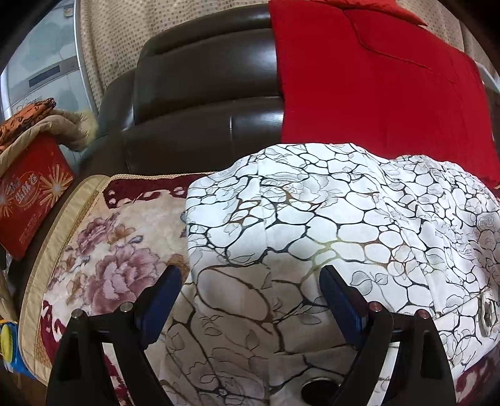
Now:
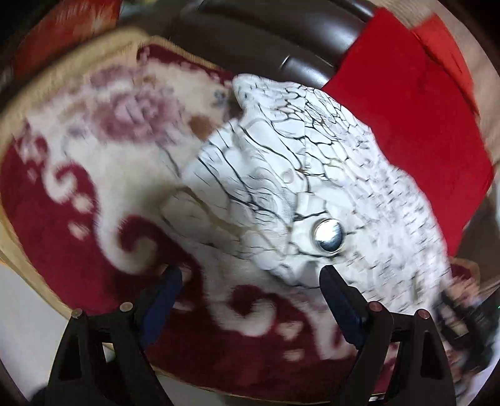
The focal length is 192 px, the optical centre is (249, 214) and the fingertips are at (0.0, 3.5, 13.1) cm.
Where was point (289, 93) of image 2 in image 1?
[239, 180]
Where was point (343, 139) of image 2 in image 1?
[324, 199]
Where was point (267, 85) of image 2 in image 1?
[216, 184]
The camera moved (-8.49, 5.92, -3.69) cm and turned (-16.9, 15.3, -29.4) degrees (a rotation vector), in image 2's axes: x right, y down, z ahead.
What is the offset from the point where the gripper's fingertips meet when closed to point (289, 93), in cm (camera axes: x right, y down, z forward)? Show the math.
Same point in image 1: (239, 180)
Lens distortion: too large to triangulate
Depth ≈ 22.8 cm
Right of the camera ≈ 5.7 cm
Down from the camera ≈ -17.2 cm
Offset = (right, down, depth) - fingertips = (5.7, -17.2, 22.8) - (0.0, 3.5, 13.1) = (5.7, -20.7, 9.7) cm
Is that point where the fingertips would close? no
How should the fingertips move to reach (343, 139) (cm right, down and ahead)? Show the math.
Same point in image 1: (324, 199)
Lens distortion: too large to triangulate
Depth ≈ 21.6 cm
Right of the camera ≈ 12.3 cm
Down from the camera ≈ -9.9 cm
Offset = (right, down, depth) - fingertips = (12.3, -9.9, 21.6) - (0.0, 3.5, 13.1) = (12.3, -13.4, 8.5) cm
Is that point where the fingertips would close? no
